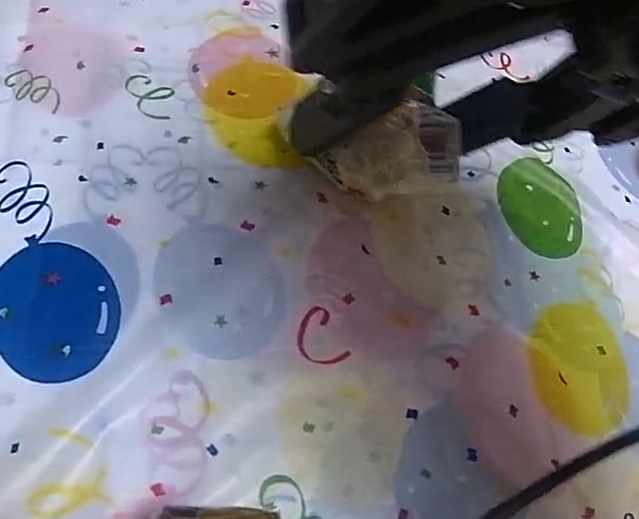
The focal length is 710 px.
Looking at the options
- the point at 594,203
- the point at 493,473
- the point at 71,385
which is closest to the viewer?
the point at 71,385

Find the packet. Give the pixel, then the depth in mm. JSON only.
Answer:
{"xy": [391, 161], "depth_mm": 210}

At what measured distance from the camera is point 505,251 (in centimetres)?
24.5

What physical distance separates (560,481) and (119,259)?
0.492ft

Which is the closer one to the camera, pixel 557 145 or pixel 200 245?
pixel 200 245

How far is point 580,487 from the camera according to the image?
0.203 meters

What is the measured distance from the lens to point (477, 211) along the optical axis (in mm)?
252

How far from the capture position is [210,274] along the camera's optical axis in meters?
0.207

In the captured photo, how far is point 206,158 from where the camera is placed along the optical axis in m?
0.231

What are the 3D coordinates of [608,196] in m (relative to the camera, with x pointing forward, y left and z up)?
(0.280, -0.121, 0.031)

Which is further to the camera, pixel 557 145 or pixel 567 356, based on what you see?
pixel 557 145

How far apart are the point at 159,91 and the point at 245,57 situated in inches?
1.55

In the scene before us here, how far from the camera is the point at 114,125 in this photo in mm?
230

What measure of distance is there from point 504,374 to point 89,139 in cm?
15.4

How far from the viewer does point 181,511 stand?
0.148 m

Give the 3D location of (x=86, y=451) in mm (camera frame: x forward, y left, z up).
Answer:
(168, 60, -48)

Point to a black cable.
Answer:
[518,506]

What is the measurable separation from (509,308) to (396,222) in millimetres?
47

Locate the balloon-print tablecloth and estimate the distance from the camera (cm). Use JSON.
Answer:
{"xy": [65, 185], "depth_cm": 21.2}

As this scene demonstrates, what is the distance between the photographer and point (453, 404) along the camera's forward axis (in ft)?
0.675
